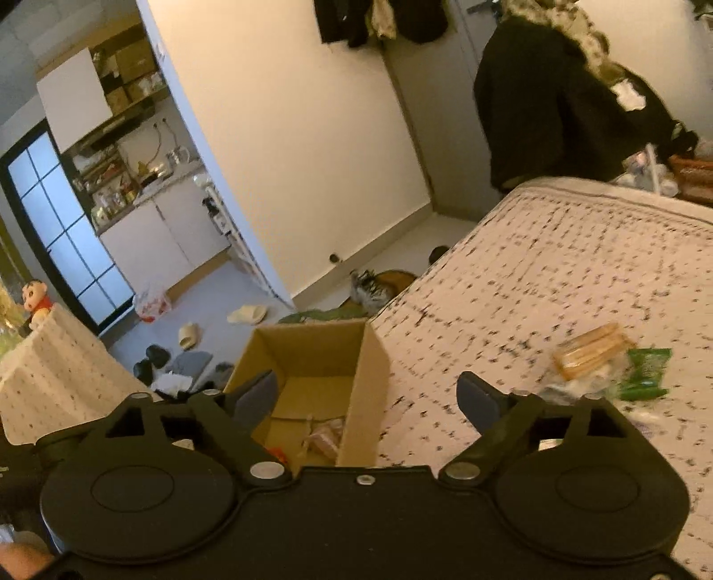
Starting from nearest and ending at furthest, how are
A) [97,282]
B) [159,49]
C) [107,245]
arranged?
[159,49] → [107,245] → [97,282]

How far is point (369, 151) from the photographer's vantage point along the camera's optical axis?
4.725 ft

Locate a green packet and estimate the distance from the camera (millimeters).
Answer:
[643,372], 227 millimeters

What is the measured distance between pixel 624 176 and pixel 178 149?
283.3 cm

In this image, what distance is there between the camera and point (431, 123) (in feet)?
4.62

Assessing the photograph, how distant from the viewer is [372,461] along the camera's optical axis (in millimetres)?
295

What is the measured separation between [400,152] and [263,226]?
769mm

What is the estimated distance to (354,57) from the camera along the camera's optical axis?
123.5 cm

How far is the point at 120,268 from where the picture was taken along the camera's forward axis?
6.289 feet

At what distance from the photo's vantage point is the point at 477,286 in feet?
1.54

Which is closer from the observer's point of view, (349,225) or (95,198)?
(349,225)

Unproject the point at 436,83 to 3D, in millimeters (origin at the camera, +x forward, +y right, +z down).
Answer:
(1222, 311, -918)

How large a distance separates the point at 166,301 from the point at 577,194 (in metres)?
2.34

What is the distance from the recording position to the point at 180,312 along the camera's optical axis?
193.0 centimetres

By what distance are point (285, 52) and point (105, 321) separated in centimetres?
259.8

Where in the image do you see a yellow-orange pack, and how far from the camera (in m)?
(588,350), 0.263 m

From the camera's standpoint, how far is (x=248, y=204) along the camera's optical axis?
1.21 m

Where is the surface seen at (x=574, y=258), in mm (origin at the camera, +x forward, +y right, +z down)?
(419, 307, -53)

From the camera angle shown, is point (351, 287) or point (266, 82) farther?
point (351, 287)

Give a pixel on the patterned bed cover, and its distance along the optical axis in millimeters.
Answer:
(556, 267), 424 millimeters
